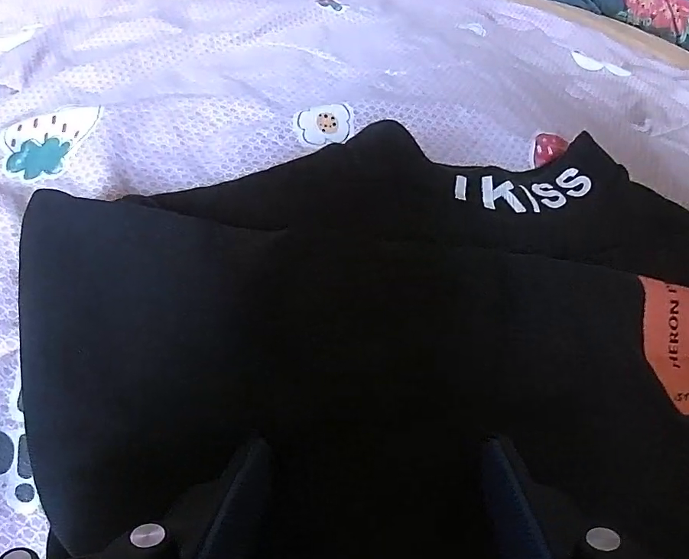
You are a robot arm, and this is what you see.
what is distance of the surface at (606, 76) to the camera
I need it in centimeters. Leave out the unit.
39.6
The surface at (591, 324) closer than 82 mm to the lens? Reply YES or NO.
NO
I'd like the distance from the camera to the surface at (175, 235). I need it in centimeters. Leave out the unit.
14.8
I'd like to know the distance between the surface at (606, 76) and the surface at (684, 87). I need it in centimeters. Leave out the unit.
19.9
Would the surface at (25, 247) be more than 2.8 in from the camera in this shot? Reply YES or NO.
YES
